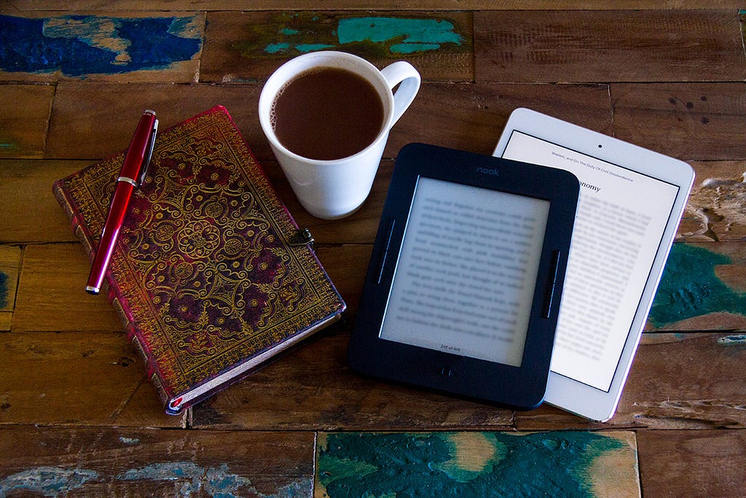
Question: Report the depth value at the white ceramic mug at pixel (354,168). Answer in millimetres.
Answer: around 568 millimetres

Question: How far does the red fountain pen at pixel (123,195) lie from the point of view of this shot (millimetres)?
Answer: around 601 millimetres

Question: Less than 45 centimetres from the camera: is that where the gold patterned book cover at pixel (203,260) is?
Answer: nope

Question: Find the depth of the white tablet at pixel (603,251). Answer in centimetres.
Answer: around 63.7 centimetres

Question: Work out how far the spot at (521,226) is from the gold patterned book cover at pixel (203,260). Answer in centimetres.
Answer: around 21.7 centimetres

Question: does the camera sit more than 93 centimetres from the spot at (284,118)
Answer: nope

